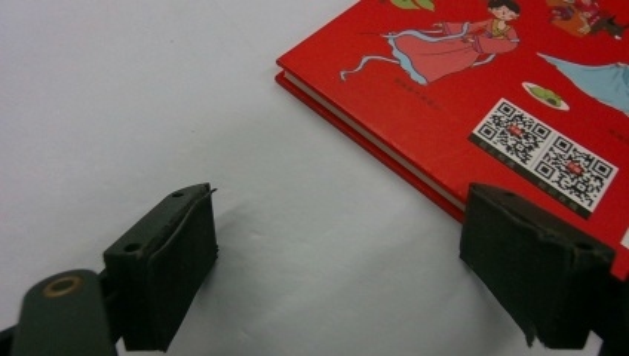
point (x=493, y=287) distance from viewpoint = 7.8 centimeters
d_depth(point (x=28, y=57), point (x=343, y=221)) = 3.0 centimeters
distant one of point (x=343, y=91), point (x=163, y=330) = point (x=343, y=91)
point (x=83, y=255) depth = 10.1 centimeters
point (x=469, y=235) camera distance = 8.5 centimeters
